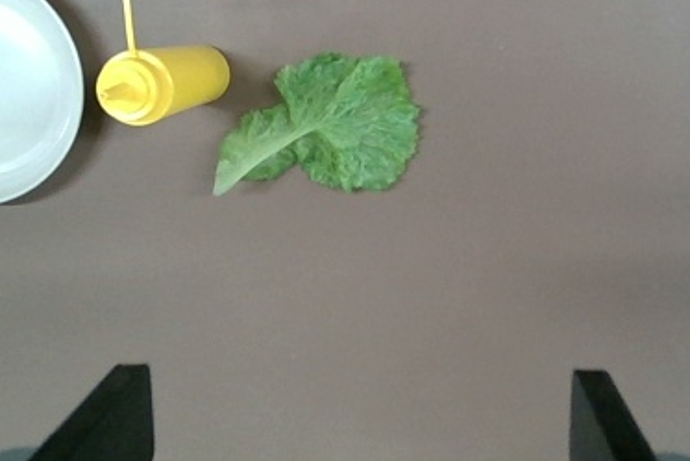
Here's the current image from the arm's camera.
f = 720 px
Comparing the gripper with the green lettuce leaf at <346, 117>, is the gripper the one farther to the right?
=> yes
What's the sideways direction that gets the gripper in line with the yellow squeeze bottle at <145, 84>?
=> left
After a forward step of 20 centimeters, would the gripper's fingertips sit beyond the green lettuce leaf at <346, 117>?
=> no
